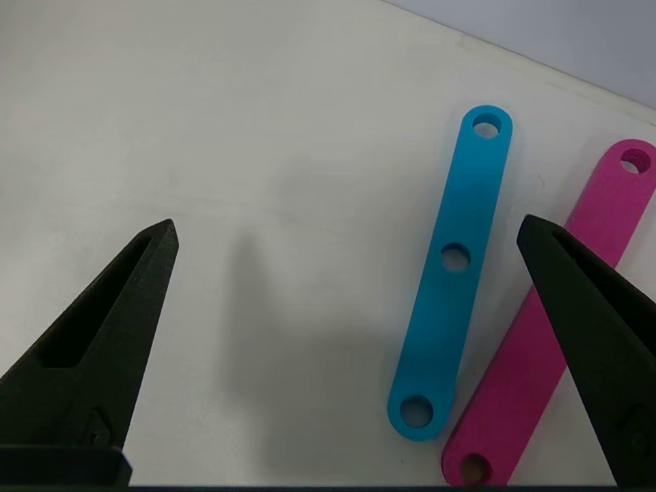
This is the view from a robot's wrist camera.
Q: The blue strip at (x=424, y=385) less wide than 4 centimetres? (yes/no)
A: yes
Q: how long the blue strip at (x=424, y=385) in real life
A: 11.7 centimetres
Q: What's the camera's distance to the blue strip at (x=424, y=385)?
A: 13.6 centimetres
